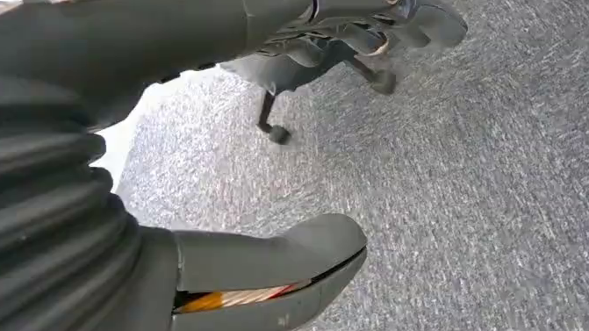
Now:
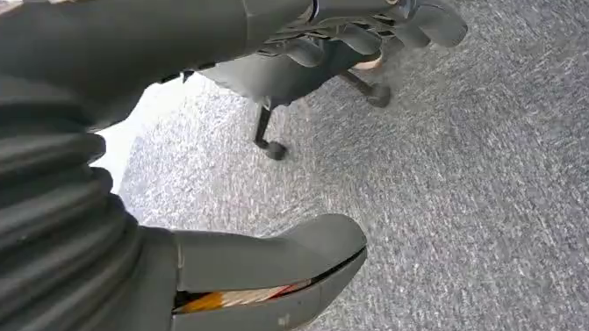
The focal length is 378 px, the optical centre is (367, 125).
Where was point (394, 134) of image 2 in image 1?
[398, 122]
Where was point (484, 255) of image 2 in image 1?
[483, 246]
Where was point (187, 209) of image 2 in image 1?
[190, 190]
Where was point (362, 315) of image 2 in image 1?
[360, 300]
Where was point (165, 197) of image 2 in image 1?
[169, 178]
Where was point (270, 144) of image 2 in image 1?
[274, 128]
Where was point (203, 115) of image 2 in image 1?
[207, 97]
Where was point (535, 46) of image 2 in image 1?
[543, 37]
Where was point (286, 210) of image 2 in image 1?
[288, 194]
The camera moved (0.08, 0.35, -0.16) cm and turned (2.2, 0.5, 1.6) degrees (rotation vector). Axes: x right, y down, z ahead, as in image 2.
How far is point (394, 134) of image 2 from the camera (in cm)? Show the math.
Match in image 1: (398, 122)
Lens distortion: small
Without the rotation = (398, 122) rotated by (-2.2, -0.5, -1.6) degrees = (395, 136)
Parallax in y = 136 - 134 = 2 px, too small to triangulate
Depth by eye ≈ 81.8 cm
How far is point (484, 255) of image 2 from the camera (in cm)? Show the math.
Match in image 1: (483, 246)
Lens distortion: small
Without the rotation = (483, 246) rotated by (-2.2, -0.5, -1.6) degrees = (484, 259)
Parallax in y = 259 - 255 = 4 px, too small to triangulate
Depth by eye ≈ 60.1 cm
